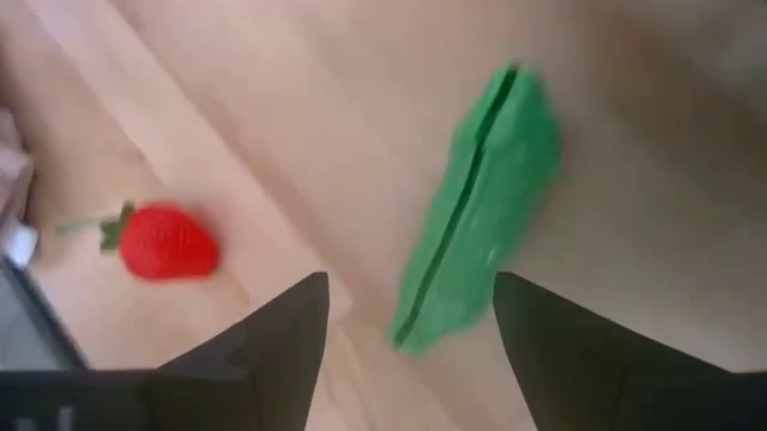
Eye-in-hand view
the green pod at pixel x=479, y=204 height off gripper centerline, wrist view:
2 centimetres up
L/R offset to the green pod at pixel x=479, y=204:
2 centimetres right
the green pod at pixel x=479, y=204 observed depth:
12 centimetres
